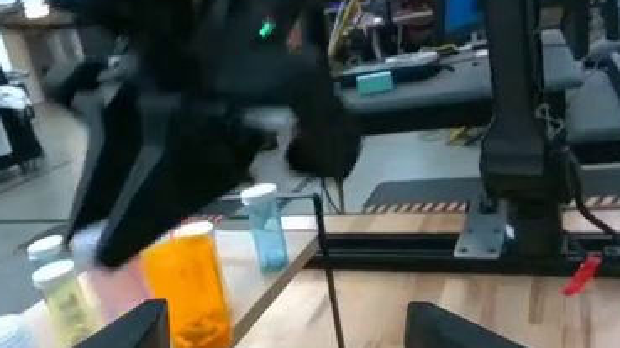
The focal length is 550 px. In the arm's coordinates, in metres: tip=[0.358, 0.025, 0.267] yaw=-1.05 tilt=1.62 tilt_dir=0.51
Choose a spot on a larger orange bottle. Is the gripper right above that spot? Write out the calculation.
Larger orange bottle: pixel (180, 259)
Spot straight below the gripper: below the image
Error right in the image ≈ -0.053 m
Error up in the image ≈ 0.197 m
Image right, in the arm's axes = (cos(yaw), sin(yaw)) = (cos(-1.05), sin(-1.05)) = (0.498, -0.867)
Image up, in the arm's axes = (-sin(yaw), cos(yaw)) = (0.867, 0.498)
Move = error right * image right + error up * image up = -0.053 * (0.498, -0.867) + 0.197 * (0.867, 0.498) = (0.144, 0.144) m
New position = tip + move = (0.358, 0.025) + (0.144, 0.144) = (0.502, 0.169) m
Distance to move = sqrt(0.144^2 + 0.144^2) = 0.204 m
Lined up (within 0.02 m)? 0.204 >= 0.02, so no
